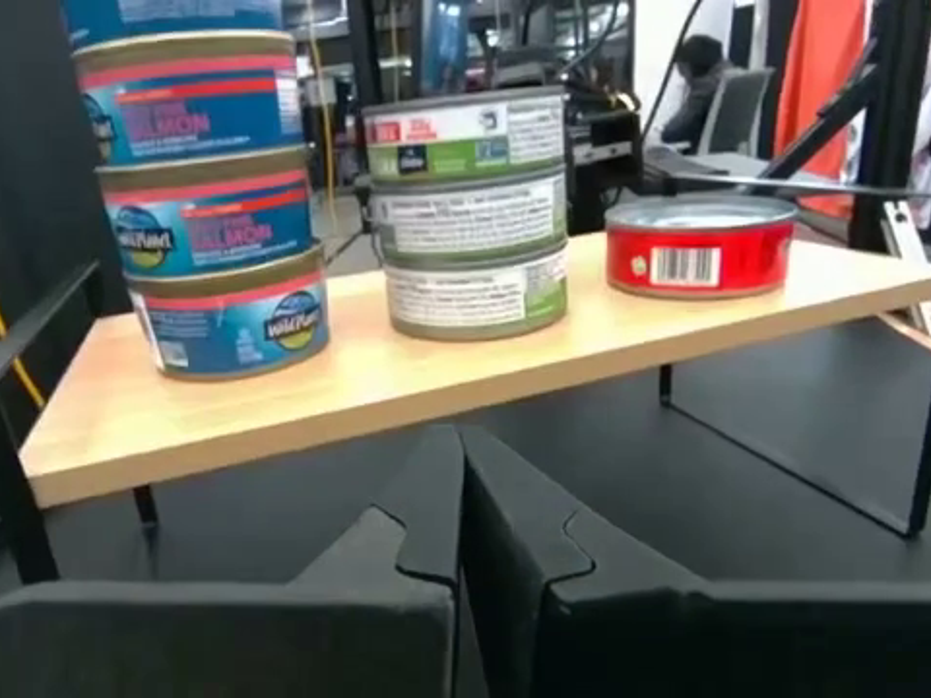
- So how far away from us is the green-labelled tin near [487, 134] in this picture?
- The depth is 23.8 cm.
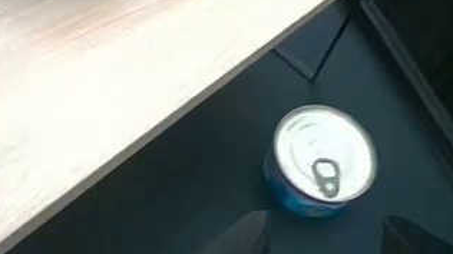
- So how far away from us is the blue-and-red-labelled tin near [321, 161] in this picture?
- The depth is 36.4 cm.
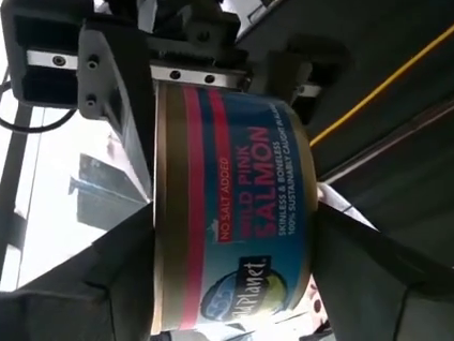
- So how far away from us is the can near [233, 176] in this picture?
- The depth is 9.0 cm.
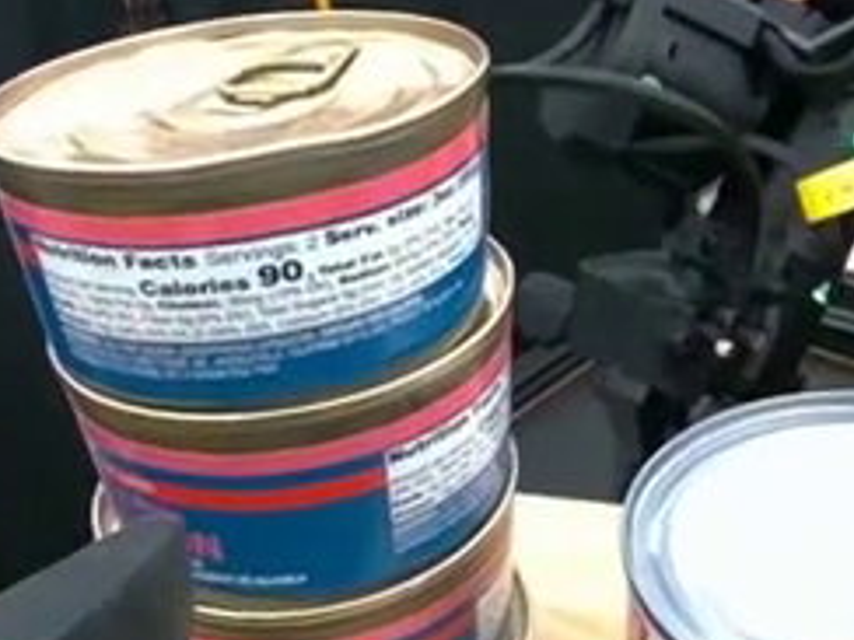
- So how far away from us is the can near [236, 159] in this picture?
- The depth is 15.9 cm.
